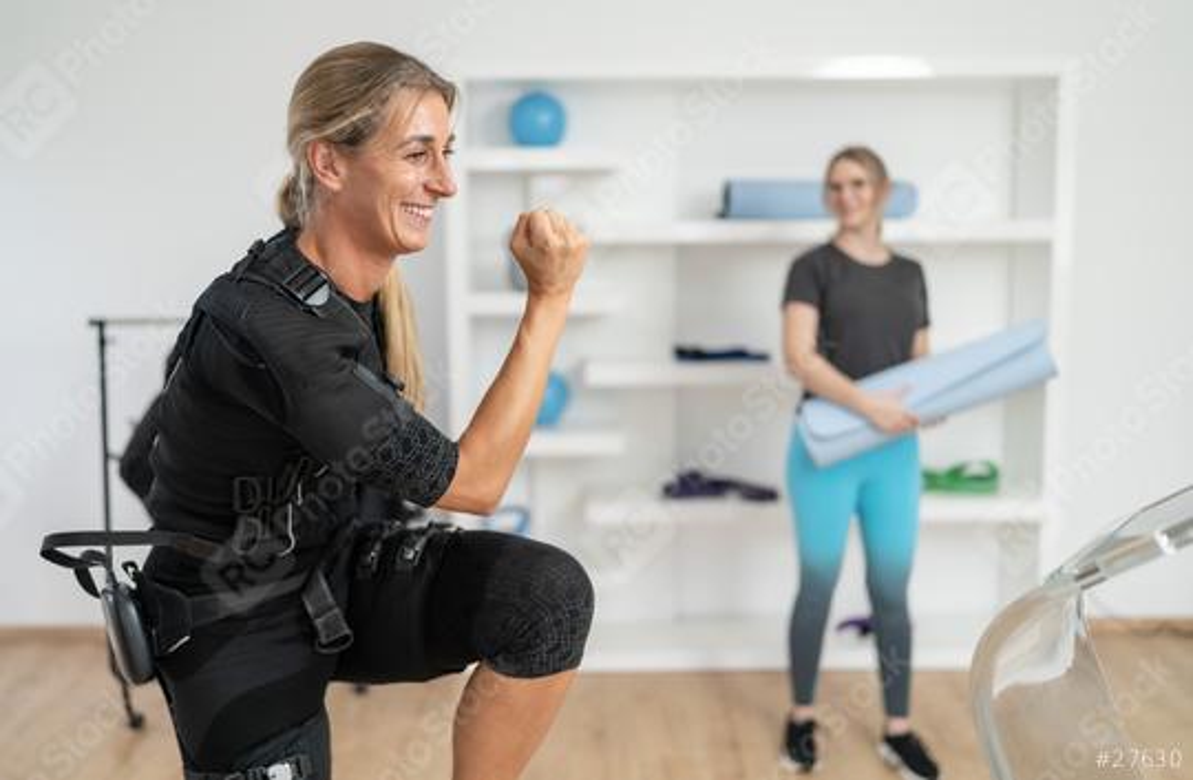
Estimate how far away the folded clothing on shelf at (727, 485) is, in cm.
323.8
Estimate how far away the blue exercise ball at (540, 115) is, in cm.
308.2
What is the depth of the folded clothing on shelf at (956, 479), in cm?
324.8
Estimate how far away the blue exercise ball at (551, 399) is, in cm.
318.0
